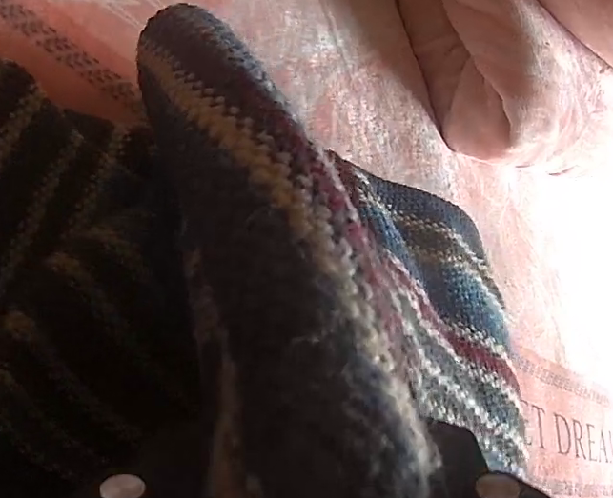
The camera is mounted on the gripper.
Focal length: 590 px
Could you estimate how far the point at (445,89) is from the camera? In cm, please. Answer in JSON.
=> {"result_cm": 49.0}
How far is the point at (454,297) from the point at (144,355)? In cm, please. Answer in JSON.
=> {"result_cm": 15.2}
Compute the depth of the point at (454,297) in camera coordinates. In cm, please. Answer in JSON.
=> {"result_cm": 27.9}
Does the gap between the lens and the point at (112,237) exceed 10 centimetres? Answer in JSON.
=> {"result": true}
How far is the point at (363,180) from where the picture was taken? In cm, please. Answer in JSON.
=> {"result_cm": 25.0}
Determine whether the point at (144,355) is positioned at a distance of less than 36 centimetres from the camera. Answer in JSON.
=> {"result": true}
